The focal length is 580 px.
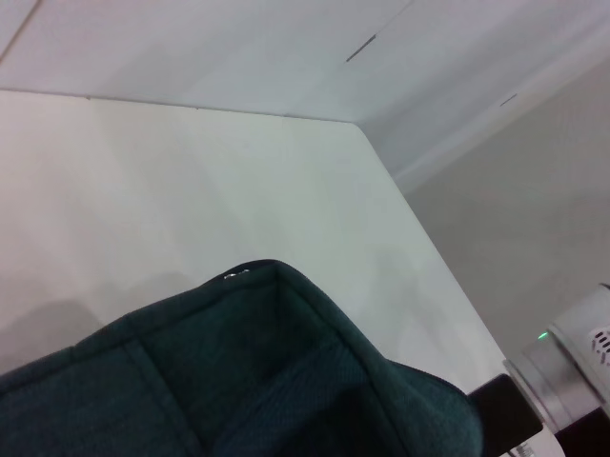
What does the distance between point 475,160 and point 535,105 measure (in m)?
0.189

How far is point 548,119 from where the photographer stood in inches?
54.42

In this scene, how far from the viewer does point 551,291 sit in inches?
57.68

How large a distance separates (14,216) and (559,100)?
51.04 inches

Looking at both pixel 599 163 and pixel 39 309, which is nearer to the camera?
pixel 39 309

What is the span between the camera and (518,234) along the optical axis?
146.7 centimetres

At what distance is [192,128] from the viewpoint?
1.888 ft

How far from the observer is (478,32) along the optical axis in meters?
0.793

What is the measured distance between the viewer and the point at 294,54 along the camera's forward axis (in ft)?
1.944

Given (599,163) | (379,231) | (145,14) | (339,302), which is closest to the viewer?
(145,14)

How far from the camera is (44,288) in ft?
1.198

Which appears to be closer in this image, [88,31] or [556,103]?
[88,31]

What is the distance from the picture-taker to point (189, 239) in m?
0.488

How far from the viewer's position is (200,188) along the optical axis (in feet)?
1.753

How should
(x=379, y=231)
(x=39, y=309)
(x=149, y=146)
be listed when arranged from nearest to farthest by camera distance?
(x=39, y=309) < (x=149, y=146) < (x=379, y=231)

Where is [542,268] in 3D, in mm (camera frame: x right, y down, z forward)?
(608, 94, 1461)

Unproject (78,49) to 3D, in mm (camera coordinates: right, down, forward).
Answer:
(-158, -131, 422)

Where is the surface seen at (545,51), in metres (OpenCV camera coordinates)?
(0.432, -0.315, 1.028)

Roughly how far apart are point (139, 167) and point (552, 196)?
1190 mm

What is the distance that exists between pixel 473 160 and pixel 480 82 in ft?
1.590

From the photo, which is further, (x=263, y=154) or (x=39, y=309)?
(x=263, y=154)

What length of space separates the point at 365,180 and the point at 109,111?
0.417m

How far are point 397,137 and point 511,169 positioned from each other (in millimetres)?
499
